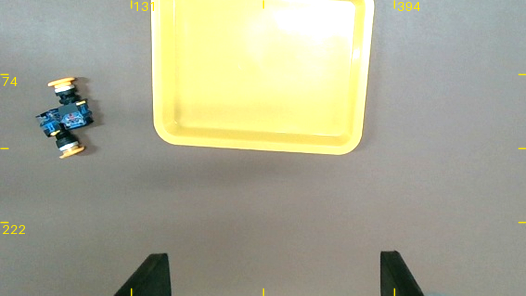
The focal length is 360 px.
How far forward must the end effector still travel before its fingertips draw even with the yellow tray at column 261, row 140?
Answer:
Projected onto the approach axis, the distance from the fingertips to the yellow tray at column 261, row 140 comes to 41.6 cm.
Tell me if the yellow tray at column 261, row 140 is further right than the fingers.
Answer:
No
